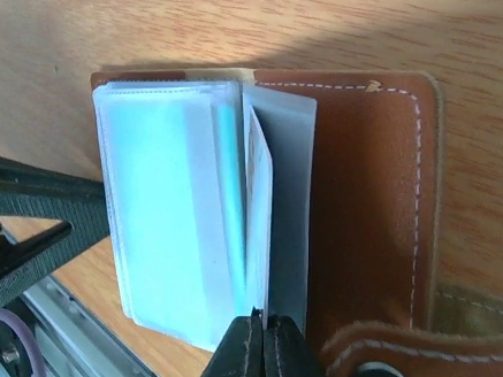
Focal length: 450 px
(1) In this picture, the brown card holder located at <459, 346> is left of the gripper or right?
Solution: right
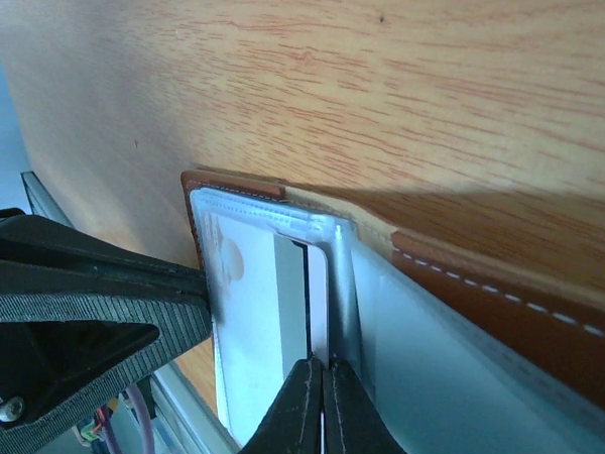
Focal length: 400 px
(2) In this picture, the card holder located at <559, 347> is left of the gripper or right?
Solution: right
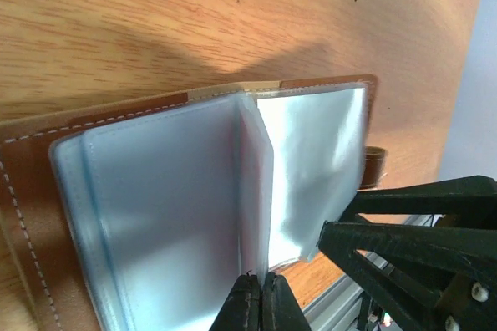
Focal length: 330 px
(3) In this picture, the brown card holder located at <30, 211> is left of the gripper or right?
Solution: left
